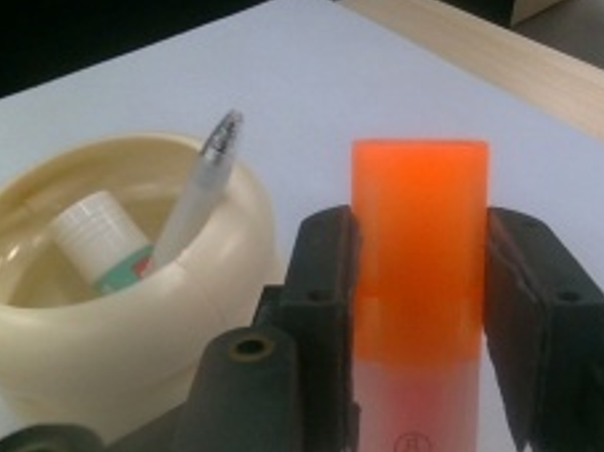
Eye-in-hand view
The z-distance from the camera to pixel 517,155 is 322 millimeters.
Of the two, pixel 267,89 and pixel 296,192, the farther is pixel 267,89.
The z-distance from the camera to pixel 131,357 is 157 millimeters.
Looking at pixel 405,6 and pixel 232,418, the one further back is pixel 405,6.
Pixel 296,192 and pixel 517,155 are 129 millimeters apart.
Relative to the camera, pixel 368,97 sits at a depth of 389 millimeters.
